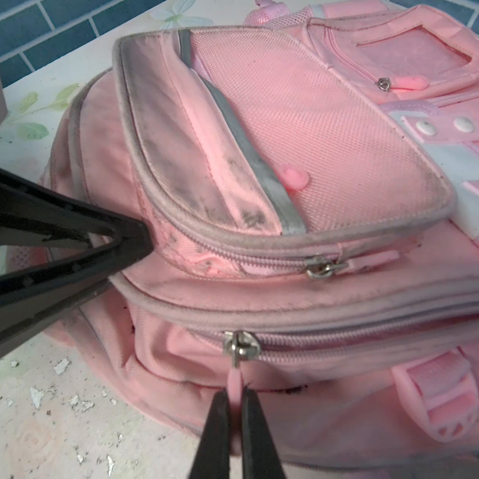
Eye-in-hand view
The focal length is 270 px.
### Someone sees this photo reflected in a mirror. Which half, left or right, should they look at to find the part of the bag at (x=365, y=188)?
Left.

### Where, right or left, would the bag at (x=365, y=188) be in a top-bottom flipped copy of the picture?
Right.

